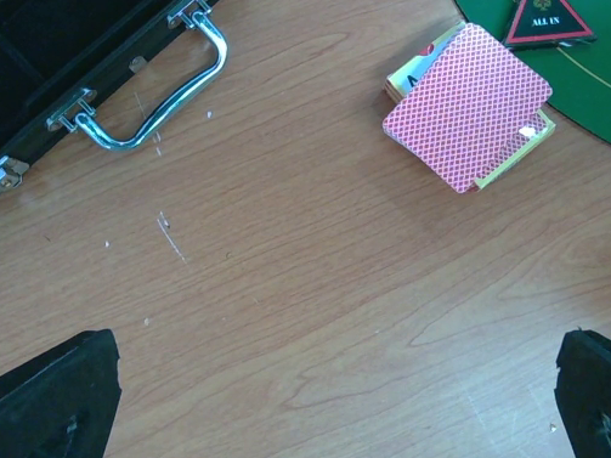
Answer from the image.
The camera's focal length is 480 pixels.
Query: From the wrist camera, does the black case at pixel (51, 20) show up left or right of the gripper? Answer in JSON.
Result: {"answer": "left"}
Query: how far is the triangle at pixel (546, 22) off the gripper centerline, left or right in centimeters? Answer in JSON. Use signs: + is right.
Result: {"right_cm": 14.0}
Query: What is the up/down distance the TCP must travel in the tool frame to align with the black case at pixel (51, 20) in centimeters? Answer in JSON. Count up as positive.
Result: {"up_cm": 4.3}
